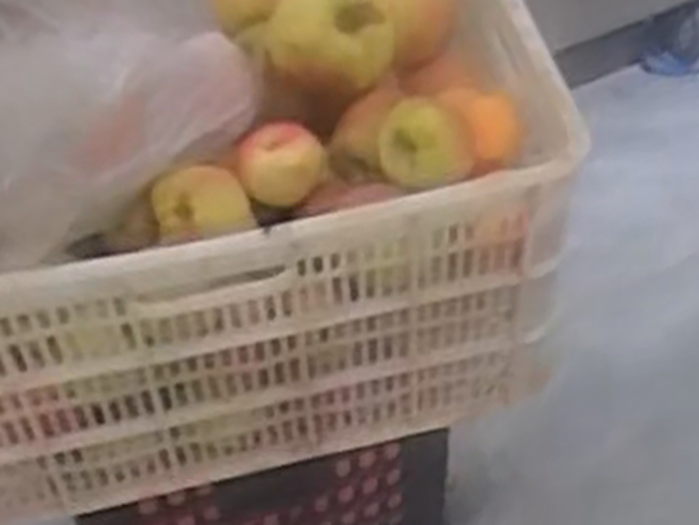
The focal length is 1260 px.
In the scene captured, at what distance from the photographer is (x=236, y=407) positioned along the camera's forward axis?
1054mm

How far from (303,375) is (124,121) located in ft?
0.827

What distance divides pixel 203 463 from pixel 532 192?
37.9 cm

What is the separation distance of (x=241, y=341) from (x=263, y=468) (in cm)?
18.5

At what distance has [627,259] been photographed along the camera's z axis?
1.611 m

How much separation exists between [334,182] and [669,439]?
25.44 inches

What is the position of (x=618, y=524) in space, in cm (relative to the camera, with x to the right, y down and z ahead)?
(30.9, 30.1, 141.3)

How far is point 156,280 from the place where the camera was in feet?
2.938

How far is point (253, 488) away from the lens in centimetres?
118.7

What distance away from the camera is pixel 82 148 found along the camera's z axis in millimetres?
1060

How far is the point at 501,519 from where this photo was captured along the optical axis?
1.414m

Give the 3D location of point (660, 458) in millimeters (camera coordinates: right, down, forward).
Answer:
(370, 233, 1463)

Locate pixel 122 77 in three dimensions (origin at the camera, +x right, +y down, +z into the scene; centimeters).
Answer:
(-17.8, -14.7, 104.7)

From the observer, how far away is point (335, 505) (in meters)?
1.265

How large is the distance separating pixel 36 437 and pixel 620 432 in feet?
2.406

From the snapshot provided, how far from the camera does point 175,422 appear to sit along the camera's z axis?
1.048 m

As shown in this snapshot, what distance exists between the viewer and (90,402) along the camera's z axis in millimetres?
1007

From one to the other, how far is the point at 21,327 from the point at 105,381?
3.53 inches
